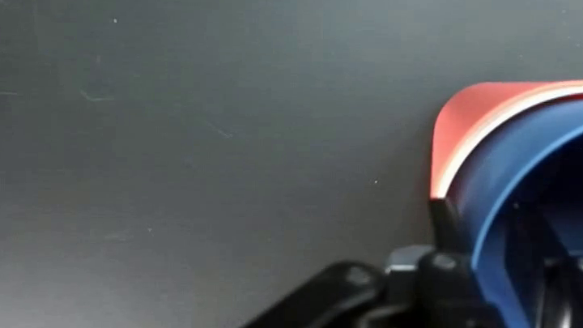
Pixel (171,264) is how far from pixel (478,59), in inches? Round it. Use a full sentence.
The actual distance between pixel (478,59) and pixel (171,264) is close to 8 inches.
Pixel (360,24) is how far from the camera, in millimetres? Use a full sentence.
The z-distance from the camera to pixel (360,24) is 334 millimetres.
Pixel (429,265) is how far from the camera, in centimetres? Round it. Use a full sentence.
In this image, the depth of pixel (429,265) is roughly 12 centimetres.
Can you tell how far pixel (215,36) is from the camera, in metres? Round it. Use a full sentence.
The distance between the lens and pixel (215,36) is 0.35 metres.
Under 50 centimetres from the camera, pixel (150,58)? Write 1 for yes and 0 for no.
1
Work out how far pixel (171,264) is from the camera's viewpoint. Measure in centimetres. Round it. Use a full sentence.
Pixel (171,264) appears at a camera distance of 36 centimetres.
